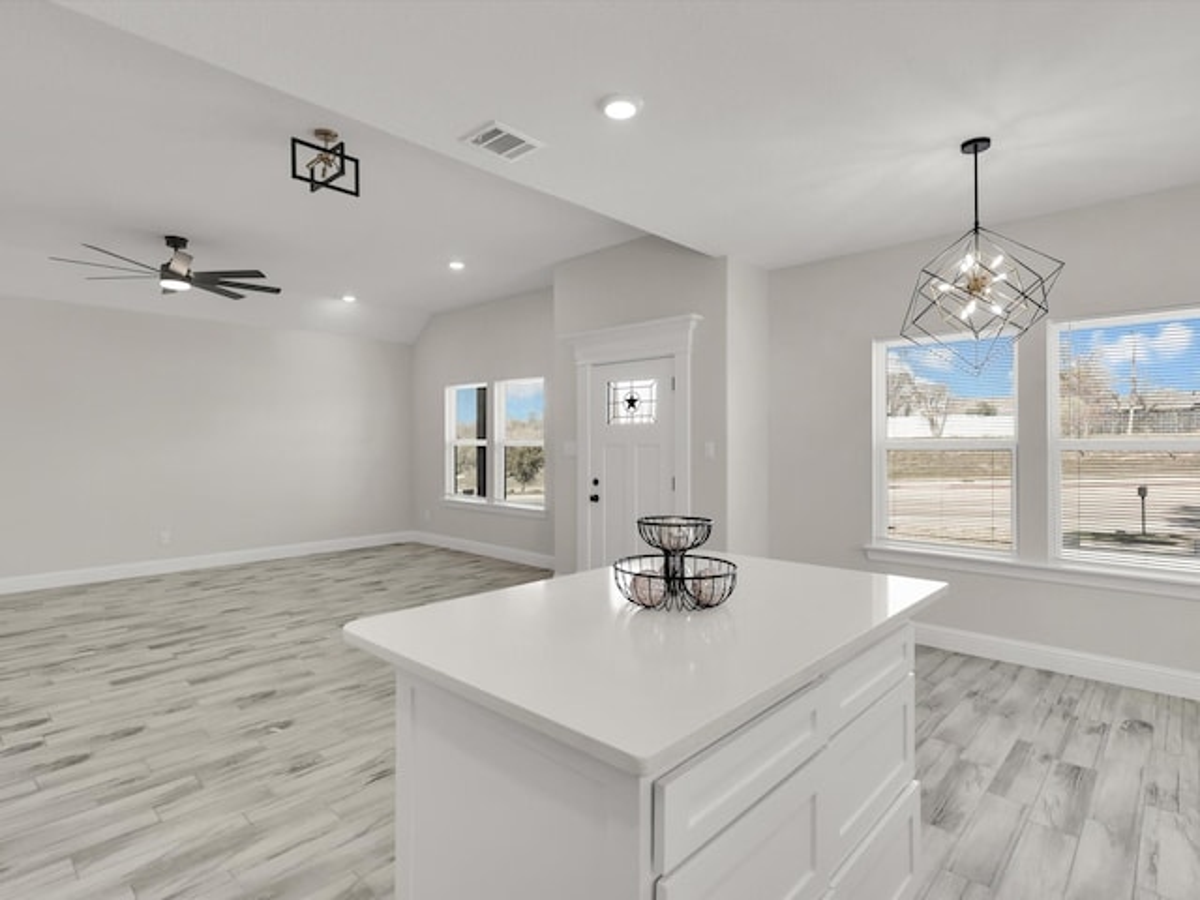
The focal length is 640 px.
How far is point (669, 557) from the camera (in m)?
1.618
